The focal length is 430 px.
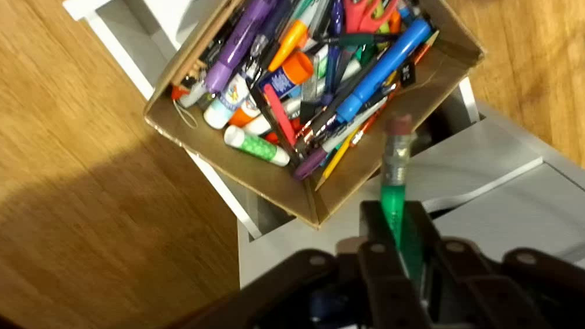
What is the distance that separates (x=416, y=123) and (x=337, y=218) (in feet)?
0.481

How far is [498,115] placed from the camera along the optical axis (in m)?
0.489

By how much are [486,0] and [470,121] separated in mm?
525

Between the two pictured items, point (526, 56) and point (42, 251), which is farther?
point (42, 251)

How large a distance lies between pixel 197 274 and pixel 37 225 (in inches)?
15.57

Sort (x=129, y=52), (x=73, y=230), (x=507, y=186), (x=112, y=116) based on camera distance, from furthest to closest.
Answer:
(x=73, y=230)
(x=112, y=116)
(x=129, y=52)
(x=507, y=186)

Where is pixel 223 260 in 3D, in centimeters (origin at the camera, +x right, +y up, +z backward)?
(-18.3, -25.8, -114.6)

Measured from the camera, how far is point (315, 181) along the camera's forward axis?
1.571 feet

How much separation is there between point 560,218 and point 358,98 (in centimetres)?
20.6

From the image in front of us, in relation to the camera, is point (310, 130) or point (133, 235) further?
point (133, 235)

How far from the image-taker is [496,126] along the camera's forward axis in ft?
1.549

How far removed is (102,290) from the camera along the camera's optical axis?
1.141 meters

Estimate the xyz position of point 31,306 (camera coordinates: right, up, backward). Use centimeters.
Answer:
(-67.9, -37.2, -113.6)

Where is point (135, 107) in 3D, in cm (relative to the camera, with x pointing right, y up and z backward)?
(-32.8, 11.8, -92.2)

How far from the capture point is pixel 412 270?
0.143 m

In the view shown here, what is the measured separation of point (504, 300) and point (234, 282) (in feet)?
3.804

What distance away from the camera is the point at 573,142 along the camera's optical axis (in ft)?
3.636

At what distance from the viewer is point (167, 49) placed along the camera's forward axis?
21.52 inches

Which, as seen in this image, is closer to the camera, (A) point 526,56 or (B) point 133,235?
(A) point 526,56

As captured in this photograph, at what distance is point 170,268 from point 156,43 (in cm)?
74.5

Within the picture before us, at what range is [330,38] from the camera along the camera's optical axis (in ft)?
1.284

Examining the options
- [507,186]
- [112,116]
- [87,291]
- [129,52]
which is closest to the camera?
[507,186]

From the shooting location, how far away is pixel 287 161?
0.479 metres
